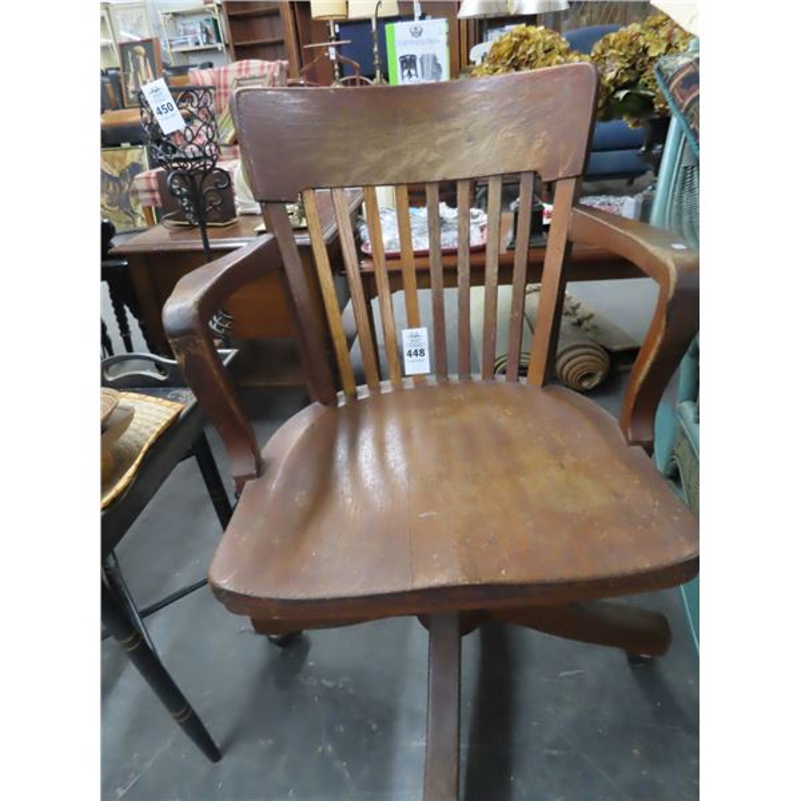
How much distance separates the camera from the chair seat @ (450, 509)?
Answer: 852 millimetres
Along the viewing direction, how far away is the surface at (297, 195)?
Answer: 1016 millimetres
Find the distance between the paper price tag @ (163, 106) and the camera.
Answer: 1238 millimetres
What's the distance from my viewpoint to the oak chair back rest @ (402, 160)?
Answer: 1038 millimetres
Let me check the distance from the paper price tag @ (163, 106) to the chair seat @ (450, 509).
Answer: 857 millimetres
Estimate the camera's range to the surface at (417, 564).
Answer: 785 millimetres
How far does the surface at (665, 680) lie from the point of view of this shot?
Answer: 1149 millimetres
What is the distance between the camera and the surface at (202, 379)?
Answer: 847 millimetres
